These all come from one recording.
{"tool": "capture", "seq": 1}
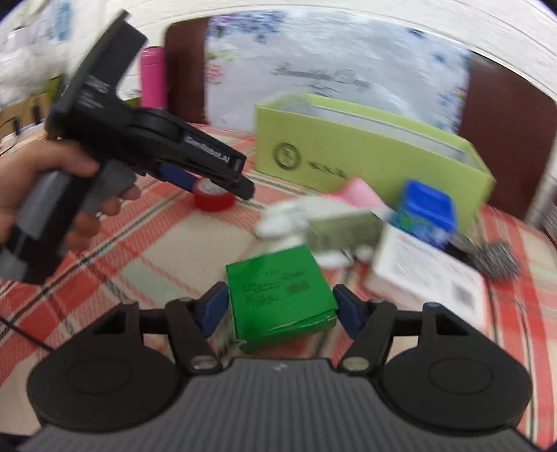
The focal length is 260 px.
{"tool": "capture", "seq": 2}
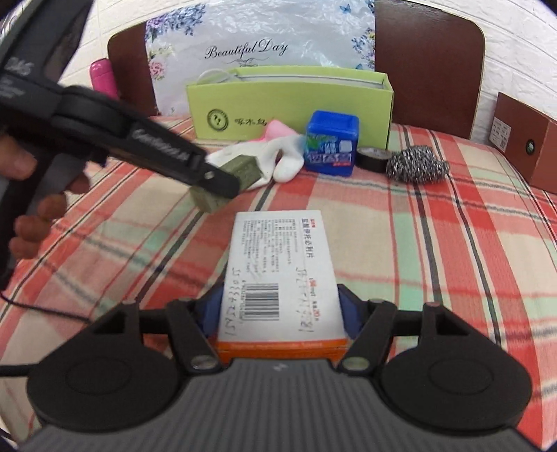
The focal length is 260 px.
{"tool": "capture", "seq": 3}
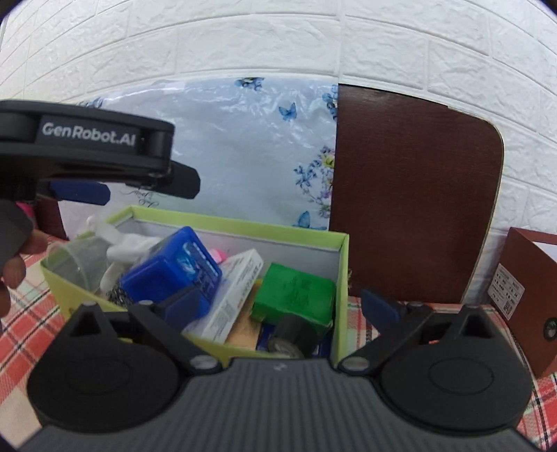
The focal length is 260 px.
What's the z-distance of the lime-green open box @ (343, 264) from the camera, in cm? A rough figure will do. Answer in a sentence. I'd estimate 21 centimetres.
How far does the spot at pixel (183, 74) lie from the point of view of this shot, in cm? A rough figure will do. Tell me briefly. 27 centimetres, roughly.
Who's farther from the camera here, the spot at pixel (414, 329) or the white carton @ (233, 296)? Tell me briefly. the white carton @ (233, 296)
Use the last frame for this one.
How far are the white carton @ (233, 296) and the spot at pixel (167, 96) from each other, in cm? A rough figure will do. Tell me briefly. Close to 24 centimetres.
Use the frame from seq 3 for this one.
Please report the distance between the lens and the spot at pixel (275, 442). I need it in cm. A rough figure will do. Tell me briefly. 3 centimetres or so.
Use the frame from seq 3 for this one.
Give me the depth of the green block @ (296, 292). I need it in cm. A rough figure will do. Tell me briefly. 21 centimetres from the camera.
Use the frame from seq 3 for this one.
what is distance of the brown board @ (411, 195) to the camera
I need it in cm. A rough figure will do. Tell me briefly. Close to 25 centimetres.
